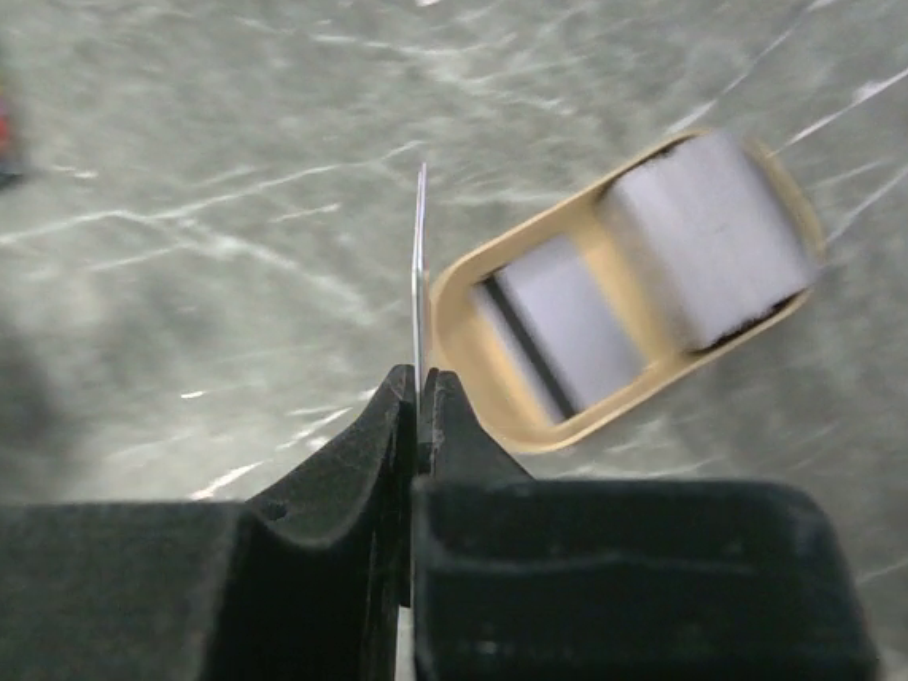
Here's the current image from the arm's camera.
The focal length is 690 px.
Query: How far past the fingertips, in the pointing direction, is the tan oval tray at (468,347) in centimeters?
Result: Along the tool axis, the tan oval tray sits beyond the tool tip by 13 cm.
